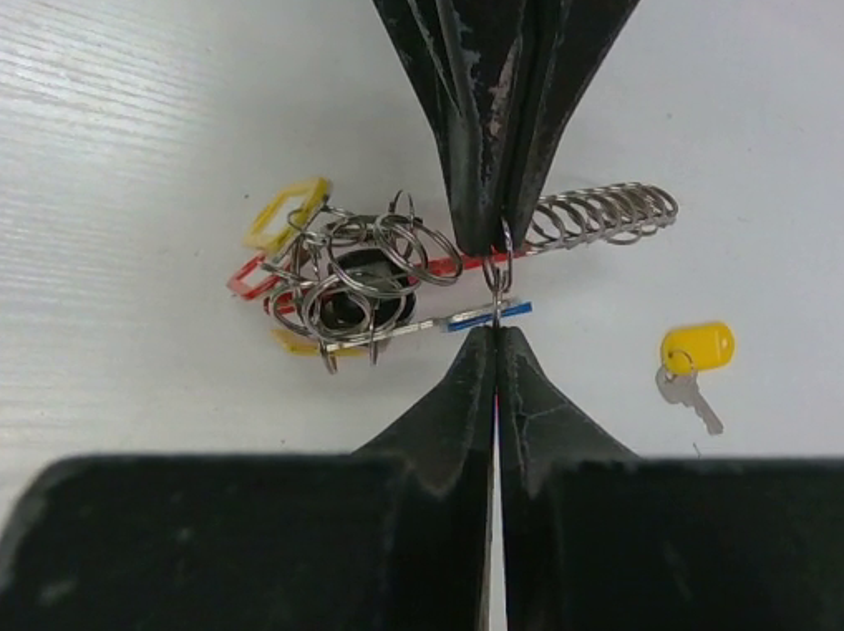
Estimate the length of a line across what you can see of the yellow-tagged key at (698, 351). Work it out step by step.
Real size ≈ 2.1 cm
Edges: (694, 327), (701, 369)
Size in pixels = sqrt((701 - 694)^2 + (369 - 327)^2) = 43 px
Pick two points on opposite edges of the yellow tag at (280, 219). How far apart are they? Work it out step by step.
Real size ≈ 3.4 cm
Edges: (254, 247), (320, 177)
Size in pixels = sqrt((320 - 254)^2 + (247 - 177)^2) = 96 px
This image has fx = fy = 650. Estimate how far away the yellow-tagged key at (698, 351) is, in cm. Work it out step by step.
Depth = focal length * real size / size in pixels = 650 * 2.1 / 43 = 31.7 cm
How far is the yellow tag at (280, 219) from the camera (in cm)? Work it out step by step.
Depth = focal length * real size / size in pixels = 650 * 3.4 / 96 = 23.0 cm
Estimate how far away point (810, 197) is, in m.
0.369
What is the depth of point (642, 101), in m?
0.312
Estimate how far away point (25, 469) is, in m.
0.194
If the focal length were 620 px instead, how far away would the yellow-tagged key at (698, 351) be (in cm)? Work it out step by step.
Depth = focal length * real size / size in pixels = 620 * 2.1 / 43 = 30.3 cm
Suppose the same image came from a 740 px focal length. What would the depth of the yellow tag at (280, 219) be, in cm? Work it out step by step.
Depth = focal length * real size / size in pixels = 740 * 3.4 / 96 = 26.2 cm
